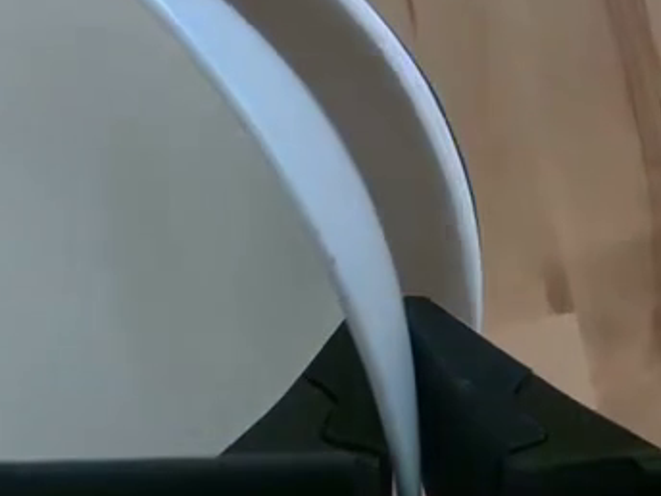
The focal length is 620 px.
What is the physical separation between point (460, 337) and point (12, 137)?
95 mm

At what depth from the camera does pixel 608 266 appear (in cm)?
22.9

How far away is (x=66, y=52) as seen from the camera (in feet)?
0.367

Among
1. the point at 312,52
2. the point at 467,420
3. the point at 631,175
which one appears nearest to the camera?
the point at 467,420

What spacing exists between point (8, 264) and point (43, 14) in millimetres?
54

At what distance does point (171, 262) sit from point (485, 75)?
0.462ft

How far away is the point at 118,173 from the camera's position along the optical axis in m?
0.121

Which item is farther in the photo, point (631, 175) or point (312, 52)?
point (631, 175)

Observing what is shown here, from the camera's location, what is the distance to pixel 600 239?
227mm

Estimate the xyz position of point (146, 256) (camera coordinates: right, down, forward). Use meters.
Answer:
(-0.037, 0.002, 0.127)

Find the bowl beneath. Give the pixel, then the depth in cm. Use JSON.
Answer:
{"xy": [440, 198], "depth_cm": 12.7}

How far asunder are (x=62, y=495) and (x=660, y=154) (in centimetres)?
22.6

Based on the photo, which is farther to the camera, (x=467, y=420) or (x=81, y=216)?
(x=81, y=216)

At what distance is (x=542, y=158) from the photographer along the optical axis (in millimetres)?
222

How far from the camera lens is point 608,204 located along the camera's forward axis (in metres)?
0.223

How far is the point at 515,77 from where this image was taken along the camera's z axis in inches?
8.49

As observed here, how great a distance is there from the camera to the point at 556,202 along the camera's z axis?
226mm

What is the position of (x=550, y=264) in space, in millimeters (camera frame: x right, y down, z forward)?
(82, 6, 233)
